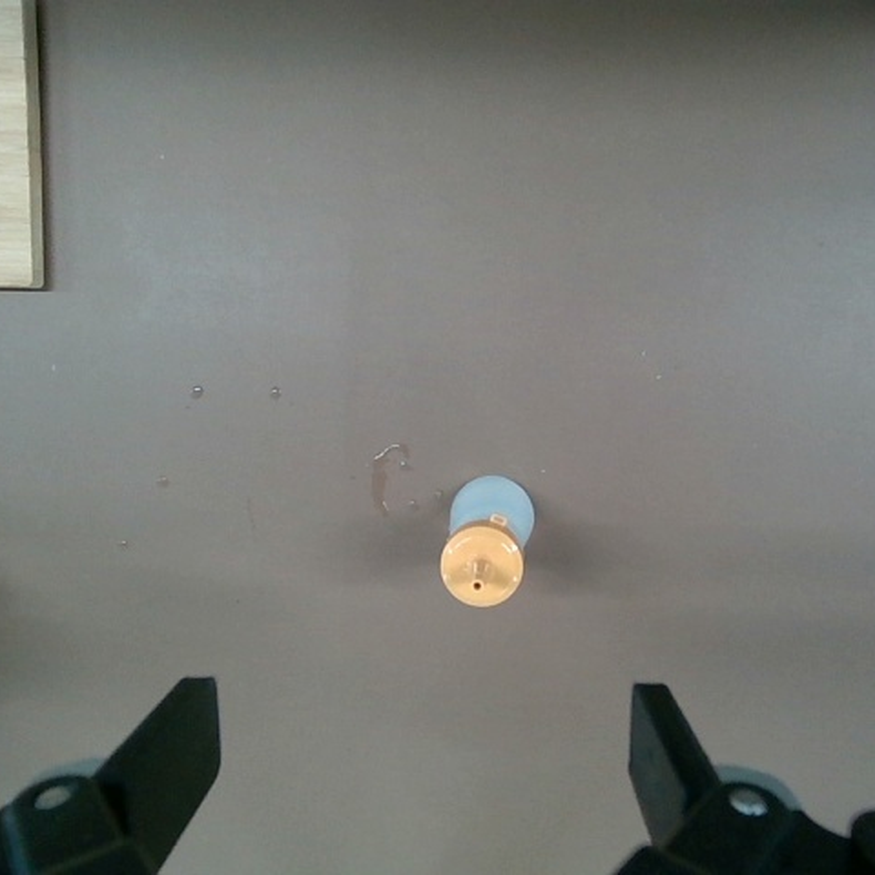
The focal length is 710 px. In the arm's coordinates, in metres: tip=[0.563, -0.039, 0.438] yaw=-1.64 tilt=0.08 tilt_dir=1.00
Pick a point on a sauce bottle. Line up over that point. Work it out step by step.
Sauce bottle: at (485, 545)
Spot straight below the gripper: (496, 470)
Offset right in the picture ~ -0.001 m
Offset up in the picture ~ -0.028 m
Picture right, in the arm's axes = (cos(yaw), sin(yaw)) = (cos(-1.64), sin(-1.64)) = (-0.069, -0.998)
Picture up, in the arm's axes = (-sin(yaw), cos(yaw)) = (0.998, -0.069)
Move = offset right * picture right + offset up * picture up = -0.001 * (-0.069, -0.998) + (-0.028) * (0.998, -0.069) = (-0.028, 0.003) m
Goal = tip + move = (0.563, -0.039) + (-0.028, 0.003) = (0.535, -0.036) m
Distance to move = sqrt((-0.028)**2 + 0.003**2) = 0.028 m
Already lined up (within 0.02 m)? 0.028 >= 0.02, so no
